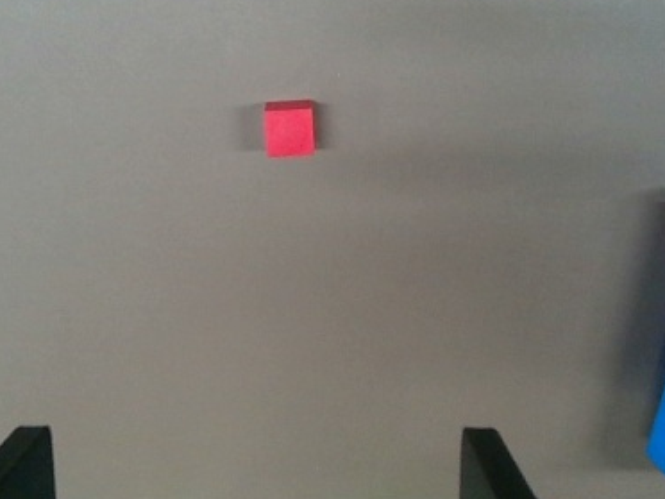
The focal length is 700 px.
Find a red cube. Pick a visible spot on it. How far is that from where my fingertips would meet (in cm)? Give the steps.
Where the fingertips would meet: at (258, 471), depth ≈ 16.4 cm
Red cube: at (290, 138), depth ≈ 50.7 cm
Forward = object depth - fingertip depth = 50.7 - 16.4 = 34.3 cm
Right of the fingertips ≈ 0.2 cm
Down from the fingertips ≈ -11.4 cm
Total distance = sqrt(forward^2 + right^2 + down^2) = sqrt(34.3^2 + 0.2^2 + (-11.4)^2) = 36.1 cm
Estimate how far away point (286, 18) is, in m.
0.512
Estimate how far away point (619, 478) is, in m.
0.650
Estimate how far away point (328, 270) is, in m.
0.579
